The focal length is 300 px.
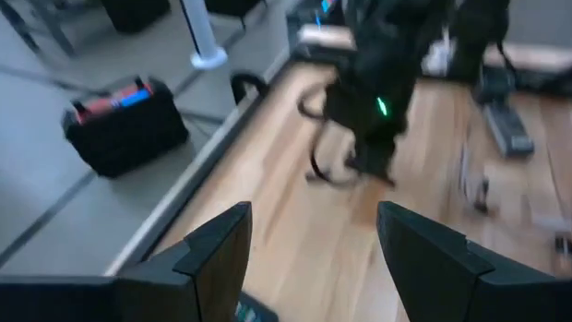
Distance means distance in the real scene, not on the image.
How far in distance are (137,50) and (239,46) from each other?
1.070 metres

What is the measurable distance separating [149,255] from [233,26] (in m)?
3.100

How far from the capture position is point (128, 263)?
40.6cm

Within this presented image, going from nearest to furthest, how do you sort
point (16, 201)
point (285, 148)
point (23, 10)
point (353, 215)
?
point (353, 215), point (285, 148), point (16, 201), point (23, 10)

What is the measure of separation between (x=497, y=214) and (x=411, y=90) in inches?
8.70

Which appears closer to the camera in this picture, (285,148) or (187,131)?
(285,148)

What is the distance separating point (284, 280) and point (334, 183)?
0.169 meters

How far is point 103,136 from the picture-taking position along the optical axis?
5.300 ft

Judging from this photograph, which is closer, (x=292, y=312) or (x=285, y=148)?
(x=292, y=312)

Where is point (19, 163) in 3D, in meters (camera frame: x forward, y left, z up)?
(2.040, 1.806, -0.019)

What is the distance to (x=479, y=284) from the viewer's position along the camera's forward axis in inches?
2.26

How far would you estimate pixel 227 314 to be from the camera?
78 millimetres

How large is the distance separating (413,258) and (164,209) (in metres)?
0.442

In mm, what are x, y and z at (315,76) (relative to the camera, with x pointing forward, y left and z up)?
(682, -68, 193)

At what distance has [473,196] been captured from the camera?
1.405ft

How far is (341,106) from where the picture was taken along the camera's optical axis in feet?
1.020

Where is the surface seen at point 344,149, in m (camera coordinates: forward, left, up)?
(0.521, -0.102, 0.021)

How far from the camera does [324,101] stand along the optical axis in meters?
0.328

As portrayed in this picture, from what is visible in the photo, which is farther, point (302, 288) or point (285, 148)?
point (285, 148)

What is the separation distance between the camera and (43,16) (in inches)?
116.25

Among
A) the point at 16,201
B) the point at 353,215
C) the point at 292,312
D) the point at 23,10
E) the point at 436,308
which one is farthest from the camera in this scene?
the point at 23,10

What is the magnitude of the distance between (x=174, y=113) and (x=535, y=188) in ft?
5.560

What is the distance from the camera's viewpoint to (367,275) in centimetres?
37.0
